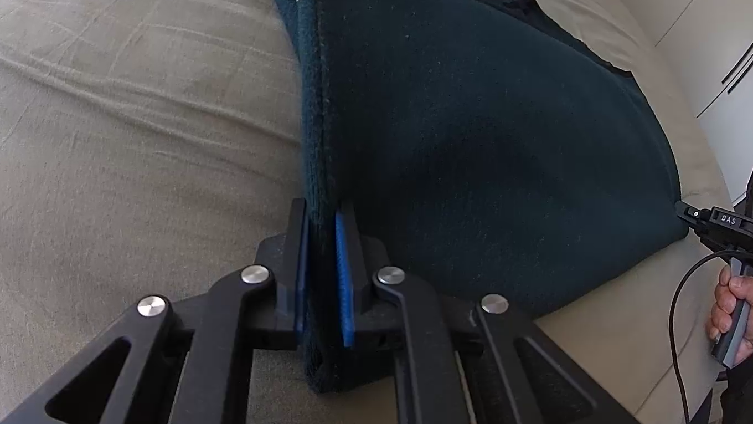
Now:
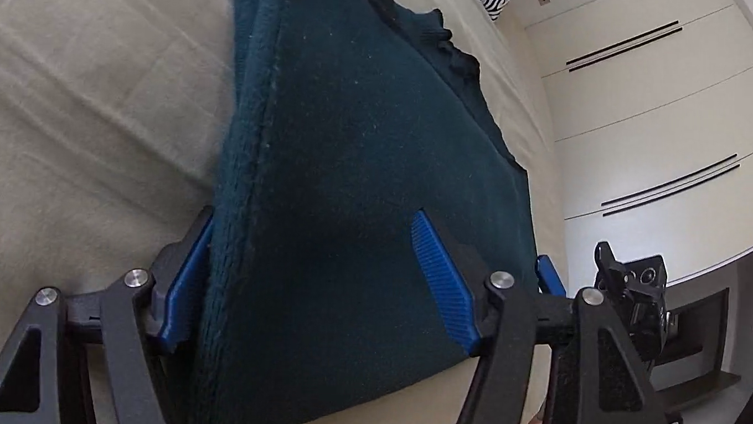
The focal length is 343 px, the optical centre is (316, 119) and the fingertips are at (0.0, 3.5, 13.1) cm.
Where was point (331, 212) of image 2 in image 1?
[421, 139]
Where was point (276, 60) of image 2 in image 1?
[321, 40]
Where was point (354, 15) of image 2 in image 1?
out of view
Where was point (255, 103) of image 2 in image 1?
[311, 74]
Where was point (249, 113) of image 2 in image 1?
[308, 82]
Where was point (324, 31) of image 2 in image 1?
[363, 8]
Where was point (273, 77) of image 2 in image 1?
[321, 52]
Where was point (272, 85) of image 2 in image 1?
[322, 57]
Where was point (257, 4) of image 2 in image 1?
[296, 9]
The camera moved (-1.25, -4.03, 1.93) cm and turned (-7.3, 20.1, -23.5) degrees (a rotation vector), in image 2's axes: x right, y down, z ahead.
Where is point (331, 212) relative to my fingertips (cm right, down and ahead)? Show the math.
Match in image 1: (421, 139)
Lens distortion: small
With the camera's turn undone = (421, 139) rotated by (7.3, -20.1, 23.5) degrees = (293, 111)
Disparity in y = 111 - 212 = -101 px
Pixels from centre = 111 - 119 = -8 px
Depth = (focal length × move down - pixels from centre × move ahead) / disparity = (343 × (-4.03) - (-8) × 1.93) / (-101) = (-1382.29 - (-15.44)) / (-101) = -1366.85 / (-101) = 13.5 cm
Right of the camera = (x - centre x) × depth / focal length = (331 - 316) × 13.5 / 343 = 0.6 cm
Down from the camera = (y - centre y) × depth / focal length = (212 - 119) × 13.5 / 343 = 3.7 cm
From the fingertips = (right, down, depth) - fingertips = (0.6, 3.7, 13.5) - (0.0, 3.5, 13.1) = (0.6, 0.2, 0.4) cm
Between the fingers? yes
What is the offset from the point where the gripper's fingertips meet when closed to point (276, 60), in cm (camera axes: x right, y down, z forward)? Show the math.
Match in image 1: (321, 40)
Lens distortion: small
With the camera's turn undone = (321, 40) rotated by (7.3, -20.1, 23.5) degrees = (242, -28)
Disparity in y = -28 - 60 = -88 px
Pixels from centre = -28 - 119 = -147 px
Depth = (focal length × move down - pixels from centre × move ahead) / disparity = (343 × (-4.03) - (-147) × 1.93) / (-88) = (-1382.29 - (-283.71)) / (-88) = -1098.58 / (-88) = 12.5 cm
Right of the camera = (x - centre x) × depth / focal length = (276 - 316) × 12.5 / 343 = -1.5 cm
Down from the camera = (y - centre y) × depth / focal length = (60 - 119) × 12.5 / 343 = -2.2 cm
From the fingertips = (right, down, depth) - fingertips = (-1.5, -2.2, 12.5) - (0.0, 3.5, 13.1) = (-1.5, -5.7, -0.6) cm
Between the fingers? no
